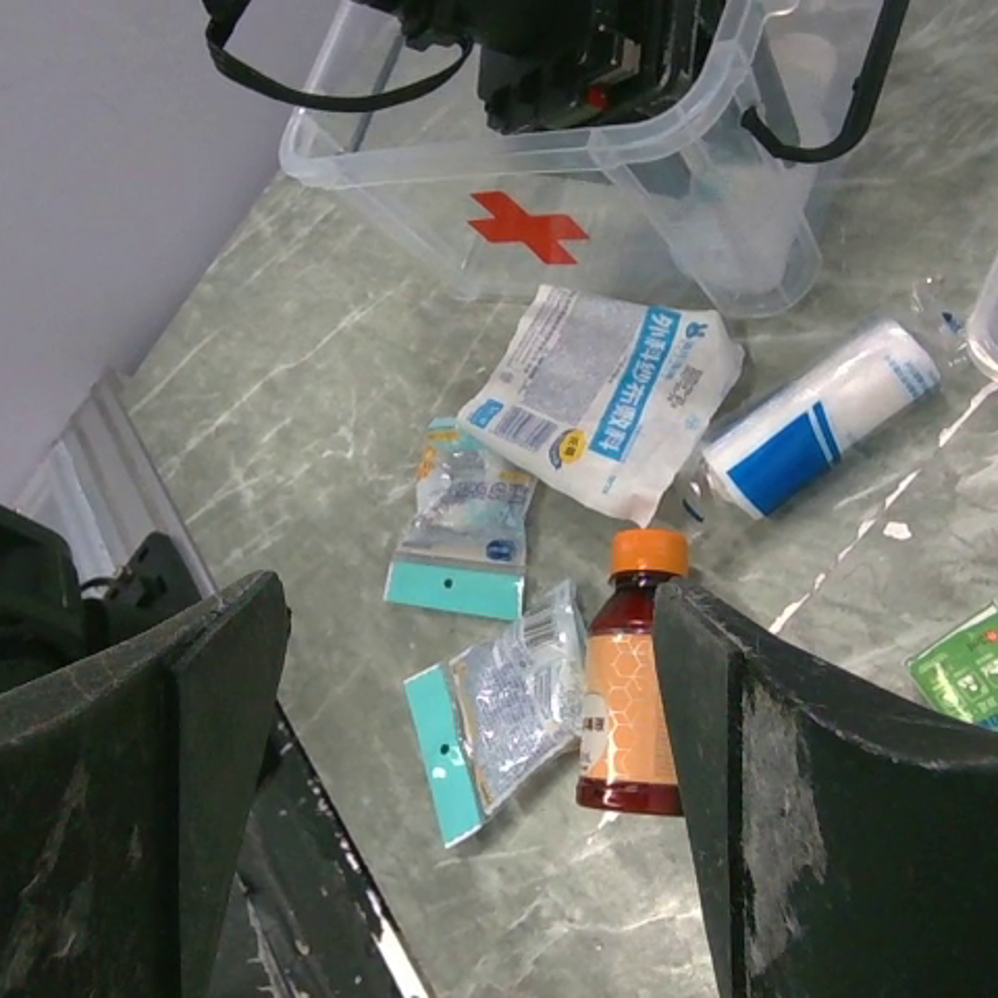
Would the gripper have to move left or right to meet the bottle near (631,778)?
Going by the photo, right.
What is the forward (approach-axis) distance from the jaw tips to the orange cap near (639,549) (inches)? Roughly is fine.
4 in more.
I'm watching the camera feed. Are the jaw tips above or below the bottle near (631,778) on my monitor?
The jaw tips appear above the bottle near (631,778) in the 2D image.
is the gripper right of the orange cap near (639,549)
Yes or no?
no
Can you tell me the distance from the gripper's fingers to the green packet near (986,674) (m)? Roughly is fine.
Roughly 0.17 m.
